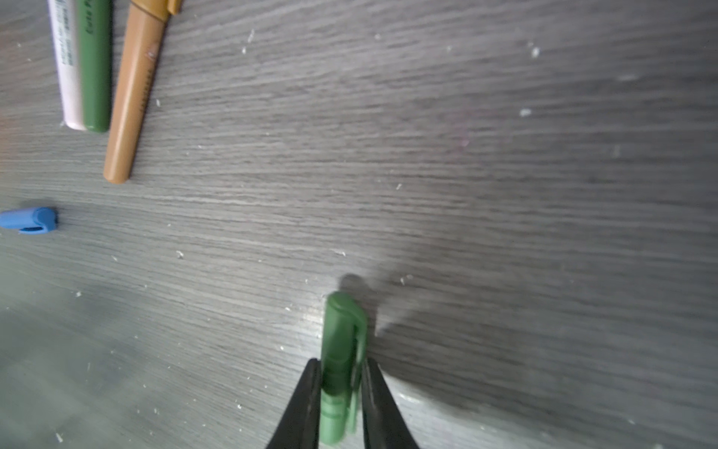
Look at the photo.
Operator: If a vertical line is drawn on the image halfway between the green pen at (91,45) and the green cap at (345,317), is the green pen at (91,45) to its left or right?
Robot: left
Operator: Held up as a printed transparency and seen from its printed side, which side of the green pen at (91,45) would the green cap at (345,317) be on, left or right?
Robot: right
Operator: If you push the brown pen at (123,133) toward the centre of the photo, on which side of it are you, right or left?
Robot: left
